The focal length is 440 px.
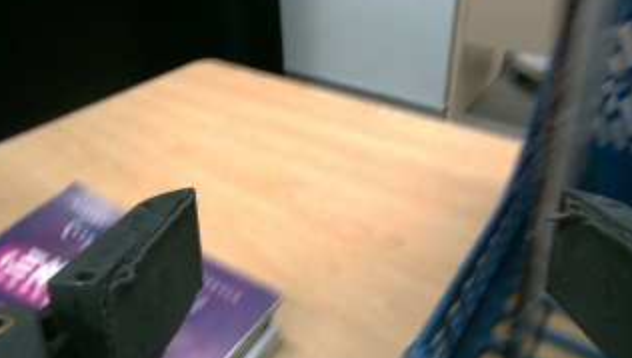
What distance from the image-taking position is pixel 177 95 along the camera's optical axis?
542 millimetres

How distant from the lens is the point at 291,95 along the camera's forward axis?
20.67 inches

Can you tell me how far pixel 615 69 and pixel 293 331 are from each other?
0.875 feet

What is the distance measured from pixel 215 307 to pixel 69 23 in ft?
4.717

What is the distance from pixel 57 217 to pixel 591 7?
1.039ft

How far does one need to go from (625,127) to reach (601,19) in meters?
0.235

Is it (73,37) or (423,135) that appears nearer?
(423,135)

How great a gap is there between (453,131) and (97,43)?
55.02 inches

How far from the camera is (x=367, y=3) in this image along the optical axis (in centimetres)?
153.9

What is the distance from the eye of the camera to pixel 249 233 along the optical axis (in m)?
0.328

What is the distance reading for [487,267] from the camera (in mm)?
225

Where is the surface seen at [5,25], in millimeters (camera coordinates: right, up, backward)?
(-852, 423, -1230)

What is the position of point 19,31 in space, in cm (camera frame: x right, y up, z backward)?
(-83.6, 41.8, -126.2)

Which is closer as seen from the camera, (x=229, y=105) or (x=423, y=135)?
(x=423, y=135)

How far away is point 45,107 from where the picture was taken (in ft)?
4.587

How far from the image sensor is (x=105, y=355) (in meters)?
0.065

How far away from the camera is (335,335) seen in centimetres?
25.2

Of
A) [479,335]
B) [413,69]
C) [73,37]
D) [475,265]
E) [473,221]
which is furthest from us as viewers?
[413,69]

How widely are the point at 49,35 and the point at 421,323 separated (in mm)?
1471

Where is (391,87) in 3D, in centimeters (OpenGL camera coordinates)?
(29.0, 35.2, -165.7)

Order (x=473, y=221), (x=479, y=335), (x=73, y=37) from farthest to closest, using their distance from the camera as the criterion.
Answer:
1. (x=73, y=37)
2. (x=473, y=221)
3. (x=479, y=335)

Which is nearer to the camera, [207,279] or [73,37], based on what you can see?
[207,279]

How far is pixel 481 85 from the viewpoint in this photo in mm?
1753
